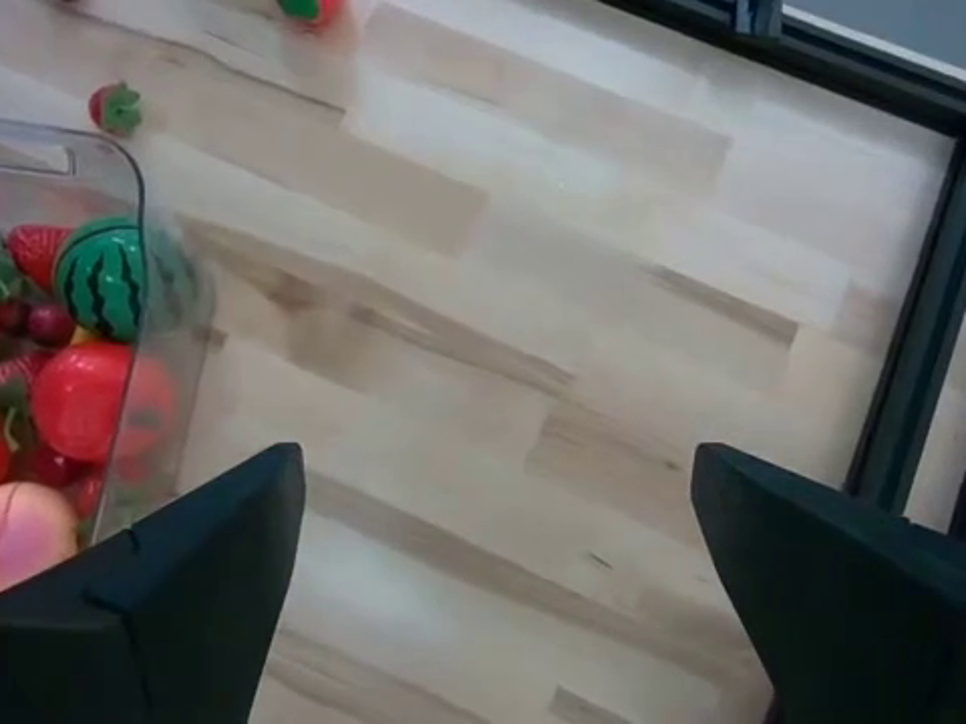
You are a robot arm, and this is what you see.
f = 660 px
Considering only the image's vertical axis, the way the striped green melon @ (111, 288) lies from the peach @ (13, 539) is up.
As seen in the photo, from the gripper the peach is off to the left.
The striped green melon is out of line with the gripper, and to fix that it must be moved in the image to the right.
